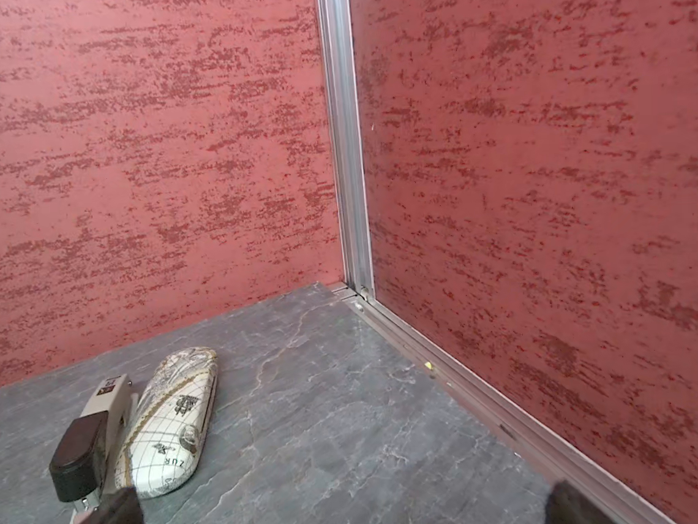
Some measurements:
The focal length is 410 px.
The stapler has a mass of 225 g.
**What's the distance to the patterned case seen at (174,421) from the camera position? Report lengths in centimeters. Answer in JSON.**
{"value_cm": 32}

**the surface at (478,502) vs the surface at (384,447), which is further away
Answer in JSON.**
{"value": "surface at (384,447)"}

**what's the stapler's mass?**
225 g

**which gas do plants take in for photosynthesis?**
Carbon dioxide

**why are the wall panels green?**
They're not green, they're red.

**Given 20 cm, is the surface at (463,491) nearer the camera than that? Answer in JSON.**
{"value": false}

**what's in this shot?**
A stapler and a patterned case lie on a grey marble-look surface, enclosed by two mottled red panels with a metal strip at the corner.

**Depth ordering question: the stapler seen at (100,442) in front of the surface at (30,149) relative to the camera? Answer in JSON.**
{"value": true}

